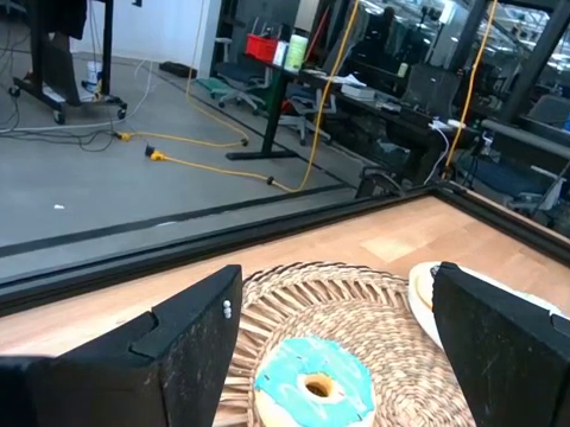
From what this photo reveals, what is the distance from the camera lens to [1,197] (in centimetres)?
176.1

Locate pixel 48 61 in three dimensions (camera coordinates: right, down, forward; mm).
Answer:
(-1620, -1046, 2702)

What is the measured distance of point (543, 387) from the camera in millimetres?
62

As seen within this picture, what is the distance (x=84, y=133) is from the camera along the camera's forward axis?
8.520ft

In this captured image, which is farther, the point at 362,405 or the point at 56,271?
the point at 56,271

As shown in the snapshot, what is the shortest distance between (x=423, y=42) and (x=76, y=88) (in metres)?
2.76

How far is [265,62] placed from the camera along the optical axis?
2480 mm

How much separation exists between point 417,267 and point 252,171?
2363 mm

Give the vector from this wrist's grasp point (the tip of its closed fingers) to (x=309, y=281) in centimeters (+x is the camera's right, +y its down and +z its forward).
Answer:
(1.0, 5.1, 29.3)

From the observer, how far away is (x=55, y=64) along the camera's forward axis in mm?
2684

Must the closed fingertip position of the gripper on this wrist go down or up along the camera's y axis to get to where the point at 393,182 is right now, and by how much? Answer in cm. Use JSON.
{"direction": "up", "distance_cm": 7.7}

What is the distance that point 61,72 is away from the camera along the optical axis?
2.69m

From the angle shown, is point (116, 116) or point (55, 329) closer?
point (55, 329)

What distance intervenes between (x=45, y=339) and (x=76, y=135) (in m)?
2.62

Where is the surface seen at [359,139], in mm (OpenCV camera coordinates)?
(678, -675, 3476)

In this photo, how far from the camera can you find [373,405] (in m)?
0.25

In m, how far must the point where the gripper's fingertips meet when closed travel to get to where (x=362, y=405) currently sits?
0.17

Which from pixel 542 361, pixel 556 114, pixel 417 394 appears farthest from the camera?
pixel 556 114

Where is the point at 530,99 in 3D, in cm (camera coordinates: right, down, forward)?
(68.1, -31.9, 103.0)

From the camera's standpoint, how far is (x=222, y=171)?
102.71 inches

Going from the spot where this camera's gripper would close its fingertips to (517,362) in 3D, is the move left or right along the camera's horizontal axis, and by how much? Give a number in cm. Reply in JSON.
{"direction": "right", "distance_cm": 2.7}

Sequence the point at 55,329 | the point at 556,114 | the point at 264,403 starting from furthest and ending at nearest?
the point at 556,114, the point at 55,329, the point at 264,403

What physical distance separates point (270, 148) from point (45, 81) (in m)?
1.64

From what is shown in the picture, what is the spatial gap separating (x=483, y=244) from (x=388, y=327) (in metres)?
0.35

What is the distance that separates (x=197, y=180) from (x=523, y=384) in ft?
7.90

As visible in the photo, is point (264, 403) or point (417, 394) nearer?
point (264, 403)

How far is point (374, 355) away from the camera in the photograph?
0.33 m
